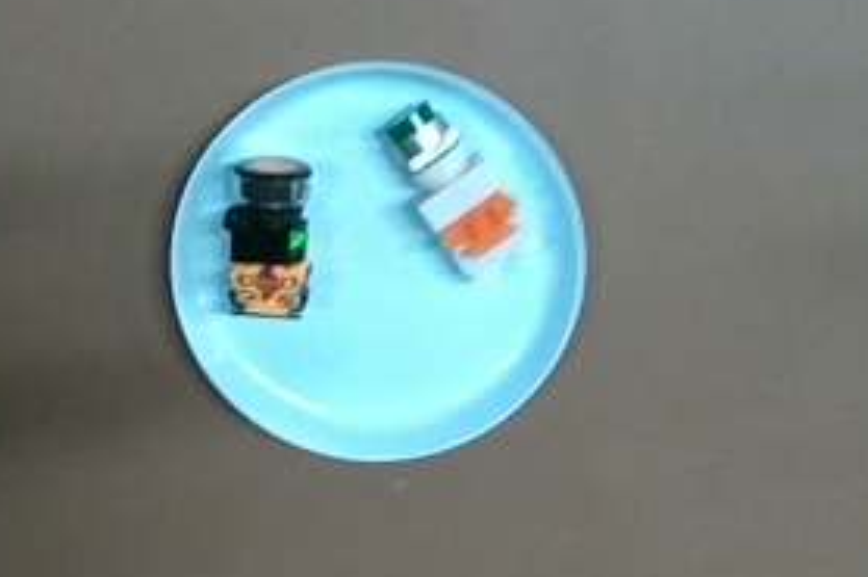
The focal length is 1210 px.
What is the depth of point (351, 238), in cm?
55.3
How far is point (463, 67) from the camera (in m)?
0.536
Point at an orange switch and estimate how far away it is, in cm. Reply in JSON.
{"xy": [476, 216], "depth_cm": 52.4}
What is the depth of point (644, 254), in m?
0.552
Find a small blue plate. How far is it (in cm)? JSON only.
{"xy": [379, 388], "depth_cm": 56.8}
